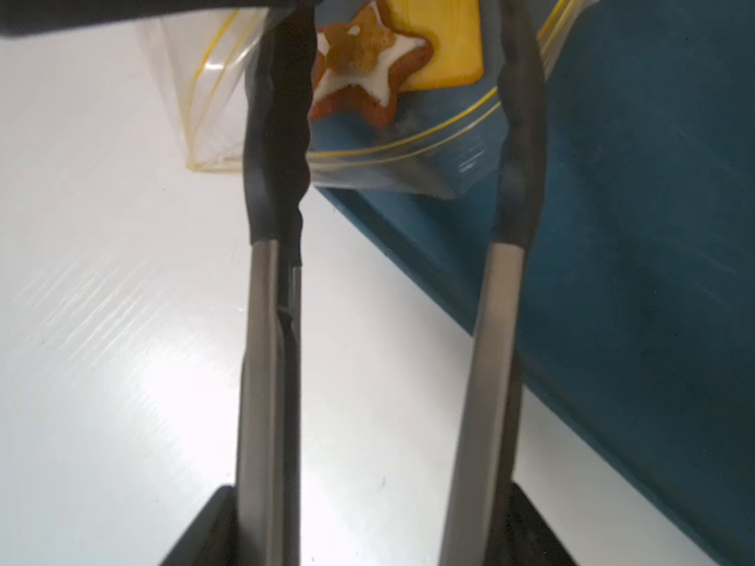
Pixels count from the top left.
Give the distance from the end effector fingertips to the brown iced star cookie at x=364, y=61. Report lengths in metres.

0.144 m

